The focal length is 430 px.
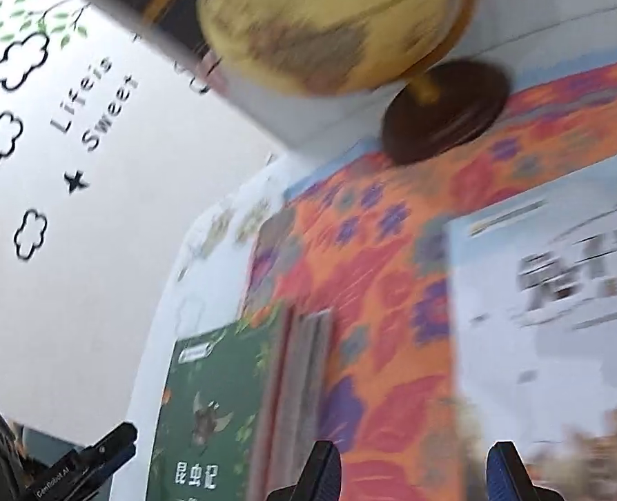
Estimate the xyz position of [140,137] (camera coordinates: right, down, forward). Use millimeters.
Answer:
(-738, -509, 1705)

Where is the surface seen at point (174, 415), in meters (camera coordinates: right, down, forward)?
(-0.122, 0.134, 0.338)

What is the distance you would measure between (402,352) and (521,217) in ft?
0.36

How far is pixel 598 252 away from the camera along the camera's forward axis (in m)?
0.18

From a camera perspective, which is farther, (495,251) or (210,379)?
(210,379)

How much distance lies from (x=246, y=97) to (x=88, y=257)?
1177 millimetres

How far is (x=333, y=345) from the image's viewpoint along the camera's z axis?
0.979 ft

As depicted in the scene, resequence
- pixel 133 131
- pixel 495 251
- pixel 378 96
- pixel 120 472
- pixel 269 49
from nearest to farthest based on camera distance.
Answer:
pixel 495 251 < pixel 269 49 < pixel 378 96 < pixel 120 472 < pixel 133 131

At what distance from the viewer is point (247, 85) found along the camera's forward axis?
0.53 metres

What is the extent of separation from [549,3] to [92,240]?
1553 mm

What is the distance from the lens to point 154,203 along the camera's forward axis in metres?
1.68

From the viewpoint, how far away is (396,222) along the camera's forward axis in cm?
31.5

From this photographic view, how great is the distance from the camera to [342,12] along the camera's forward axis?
23.2cm

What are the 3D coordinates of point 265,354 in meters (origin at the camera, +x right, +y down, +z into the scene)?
(-0.029, 0.067, 0.273)

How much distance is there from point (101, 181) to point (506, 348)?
5.516 feet

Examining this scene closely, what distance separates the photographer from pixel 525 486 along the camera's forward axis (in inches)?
3.03

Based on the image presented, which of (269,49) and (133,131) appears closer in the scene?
(269,49)

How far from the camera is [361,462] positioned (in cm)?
22.6

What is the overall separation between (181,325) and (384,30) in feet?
1.61

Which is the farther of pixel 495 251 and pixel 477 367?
pixel 495 251

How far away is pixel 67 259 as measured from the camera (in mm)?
1390

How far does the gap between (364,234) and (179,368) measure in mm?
204

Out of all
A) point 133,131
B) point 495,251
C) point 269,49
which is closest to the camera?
point 495,251
